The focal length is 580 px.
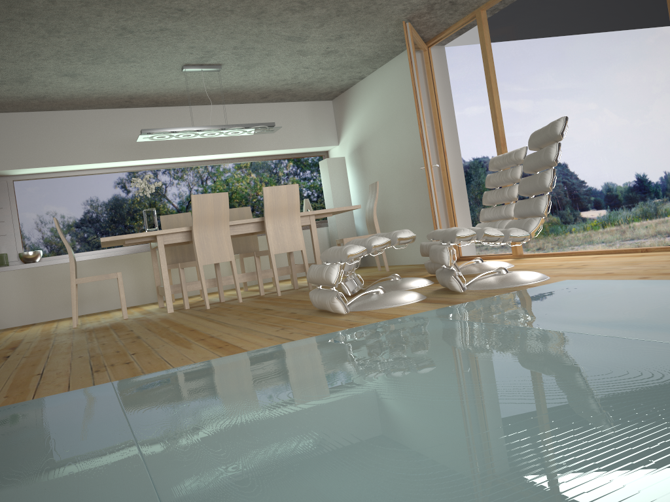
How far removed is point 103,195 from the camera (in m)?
7.45

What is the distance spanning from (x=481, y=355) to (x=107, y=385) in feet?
4.79

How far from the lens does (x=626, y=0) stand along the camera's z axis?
4.22 m

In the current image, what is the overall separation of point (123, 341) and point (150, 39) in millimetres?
2859

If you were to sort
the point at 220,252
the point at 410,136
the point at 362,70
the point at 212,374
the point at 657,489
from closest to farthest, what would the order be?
1. the point at 657,489
2. the point at 212,374
3. the point at 220,252
4. the point at 410,136
5. the point at 362,70

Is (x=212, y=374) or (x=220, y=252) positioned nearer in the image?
(x=212, y=374)

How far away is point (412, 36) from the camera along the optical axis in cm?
563

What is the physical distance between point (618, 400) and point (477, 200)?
62.9ft

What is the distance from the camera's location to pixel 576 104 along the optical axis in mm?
4740

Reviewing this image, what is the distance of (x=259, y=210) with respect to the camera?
831 centimetres

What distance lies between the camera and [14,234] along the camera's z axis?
6.95 meters

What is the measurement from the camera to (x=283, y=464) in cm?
118

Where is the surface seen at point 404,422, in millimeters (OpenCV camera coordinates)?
(160, 433, 1329)

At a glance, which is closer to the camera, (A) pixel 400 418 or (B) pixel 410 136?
(A) pixel 400 418

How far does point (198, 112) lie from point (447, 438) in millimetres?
7021

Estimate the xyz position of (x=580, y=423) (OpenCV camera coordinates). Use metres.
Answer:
(0.49, 0.38, 1.16)

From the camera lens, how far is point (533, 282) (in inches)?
137

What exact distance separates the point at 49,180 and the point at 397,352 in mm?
6438

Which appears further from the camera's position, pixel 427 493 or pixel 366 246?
pixel 366 246

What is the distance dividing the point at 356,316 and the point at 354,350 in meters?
0.98

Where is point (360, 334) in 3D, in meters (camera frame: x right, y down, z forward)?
(0.11, 0.45, 2.60)

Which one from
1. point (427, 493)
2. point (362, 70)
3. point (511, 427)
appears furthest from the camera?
point (362, 70)

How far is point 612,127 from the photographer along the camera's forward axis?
447cm
